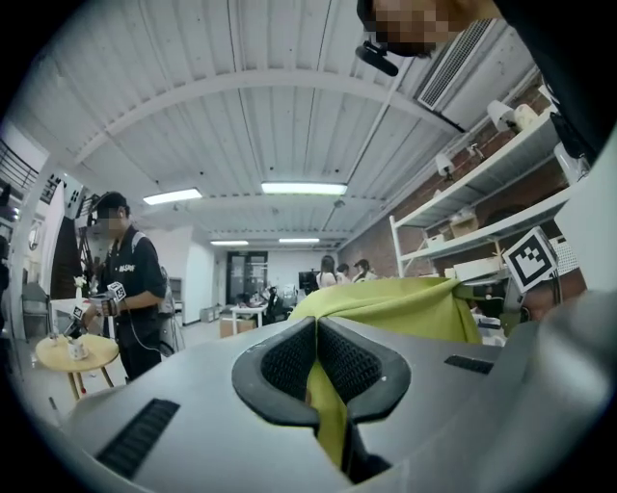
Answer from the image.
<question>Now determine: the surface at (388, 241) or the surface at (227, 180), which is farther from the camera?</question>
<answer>The surface at (388, 241)</answer>
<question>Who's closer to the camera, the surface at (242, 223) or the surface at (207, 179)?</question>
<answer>The surface at (207, 179)</answer>
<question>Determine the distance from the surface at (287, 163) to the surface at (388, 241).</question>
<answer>8.0 feet</answer>
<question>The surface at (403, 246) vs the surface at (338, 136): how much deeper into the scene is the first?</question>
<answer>2.8 feet</answer>
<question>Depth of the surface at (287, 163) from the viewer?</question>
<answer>6.5 feet</answer>
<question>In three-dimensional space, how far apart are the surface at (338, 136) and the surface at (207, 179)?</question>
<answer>7.2 feet</answer>
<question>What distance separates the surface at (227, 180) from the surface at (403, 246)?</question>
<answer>11.0 feet</answer>
